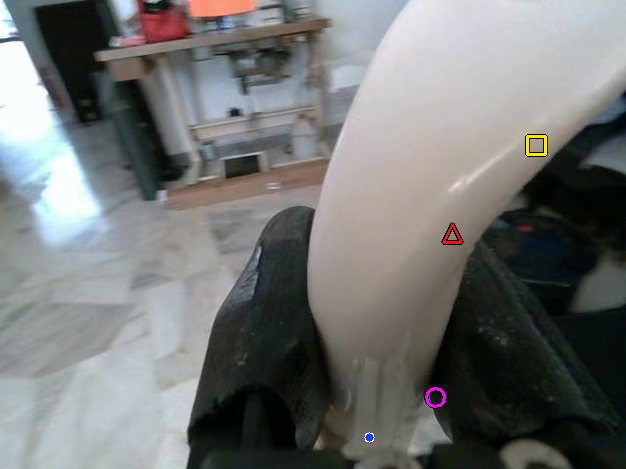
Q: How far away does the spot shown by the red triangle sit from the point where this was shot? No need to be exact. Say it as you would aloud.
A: Sixty-four millimetres
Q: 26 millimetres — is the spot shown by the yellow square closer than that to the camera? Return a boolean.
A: False
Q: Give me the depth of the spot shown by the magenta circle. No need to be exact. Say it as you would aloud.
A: Sixty-five millimetres
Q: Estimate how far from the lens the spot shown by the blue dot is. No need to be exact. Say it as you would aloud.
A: Seventy-three millimetres
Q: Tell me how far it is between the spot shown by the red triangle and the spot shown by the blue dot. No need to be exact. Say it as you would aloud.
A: Forty-one millimetres
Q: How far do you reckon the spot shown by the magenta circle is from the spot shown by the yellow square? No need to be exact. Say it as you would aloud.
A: Forty-two millimetres
